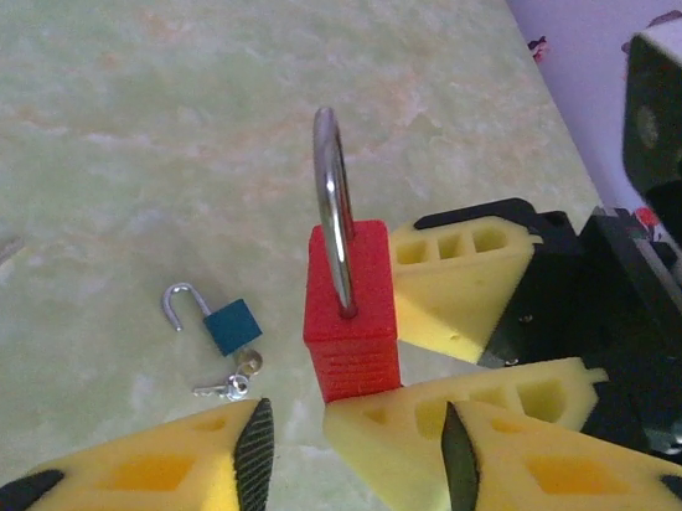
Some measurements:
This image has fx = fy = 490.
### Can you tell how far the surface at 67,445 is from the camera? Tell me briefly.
Around 22.2 cm.

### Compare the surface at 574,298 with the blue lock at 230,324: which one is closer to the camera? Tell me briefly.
Pretty sure it's the surface at 574,298.

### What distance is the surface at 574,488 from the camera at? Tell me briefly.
Looks like 7.0 cm.

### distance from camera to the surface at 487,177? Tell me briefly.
Its depth is about 48.6 cm.

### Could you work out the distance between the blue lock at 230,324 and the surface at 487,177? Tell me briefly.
Around 32.1 cm, point to point.

